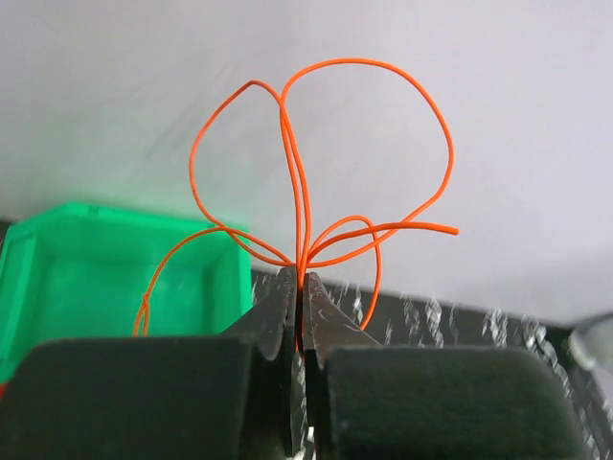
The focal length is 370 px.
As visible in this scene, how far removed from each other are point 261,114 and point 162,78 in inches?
2.33

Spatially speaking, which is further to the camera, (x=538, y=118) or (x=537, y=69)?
(x=538, y=118)

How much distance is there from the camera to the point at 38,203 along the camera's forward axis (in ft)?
0.98

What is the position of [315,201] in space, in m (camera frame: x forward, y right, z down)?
(0.314, 0.006, -0.027)

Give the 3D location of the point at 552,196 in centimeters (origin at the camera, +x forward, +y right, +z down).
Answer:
(32.2, 21.3, -3.2)

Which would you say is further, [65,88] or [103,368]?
[65,88]

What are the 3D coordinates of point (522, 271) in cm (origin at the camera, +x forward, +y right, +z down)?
(46.4, 26.9, 4.8)

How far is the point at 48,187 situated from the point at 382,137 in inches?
9.90

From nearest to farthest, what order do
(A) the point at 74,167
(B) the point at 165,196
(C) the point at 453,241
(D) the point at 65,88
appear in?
1. (D) the point at 65,88
2. (A) the point at 74,167
3. (B) the point at 165,196
4. (C) the point at 453,241

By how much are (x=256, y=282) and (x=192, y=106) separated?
226mm

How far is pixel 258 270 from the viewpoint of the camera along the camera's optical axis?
1.363 feet

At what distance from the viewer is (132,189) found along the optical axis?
0.942ft

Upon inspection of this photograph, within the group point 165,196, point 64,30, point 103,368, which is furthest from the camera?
point 165,196

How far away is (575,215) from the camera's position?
351 mm

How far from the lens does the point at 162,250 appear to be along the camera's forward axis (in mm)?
331

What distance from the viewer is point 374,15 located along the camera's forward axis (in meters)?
0.18

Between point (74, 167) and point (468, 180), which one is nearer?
point (74, 167)

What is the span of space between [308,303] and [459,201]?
25.4 centimetres

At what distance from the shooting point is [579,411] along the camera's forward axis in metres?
0.58

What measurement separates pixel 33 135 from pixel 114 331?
0.542 ft

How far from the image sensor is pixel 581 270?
1.538 ft

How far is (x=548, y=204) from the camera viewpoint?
0.33m

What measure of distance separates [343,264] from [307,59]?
25.9 centimetres
